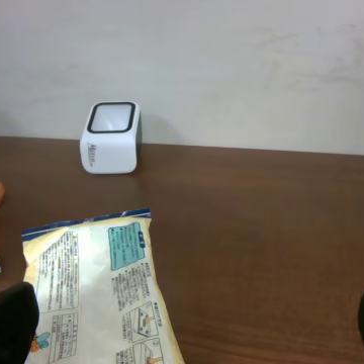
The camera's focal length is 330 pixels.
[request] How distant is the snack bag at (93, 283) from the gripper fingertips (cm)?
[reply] 22.4cm.
